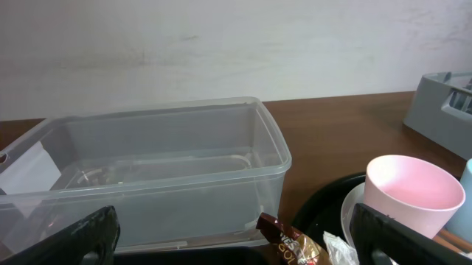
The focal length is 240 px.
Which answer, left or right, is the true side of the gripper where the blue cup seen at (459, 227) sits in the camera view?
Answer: right
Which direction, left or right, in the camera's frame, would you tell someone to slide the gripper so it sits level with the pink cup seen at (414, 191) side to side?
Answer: right
